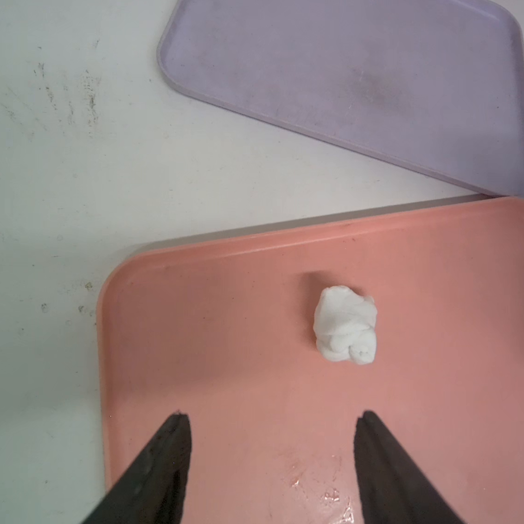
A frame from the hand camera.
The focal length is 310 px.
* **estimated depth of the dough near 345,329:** 20.4 centimetres
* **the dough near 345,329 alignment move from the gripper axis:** 4.6 centimetres right and 4.7 centimetres down
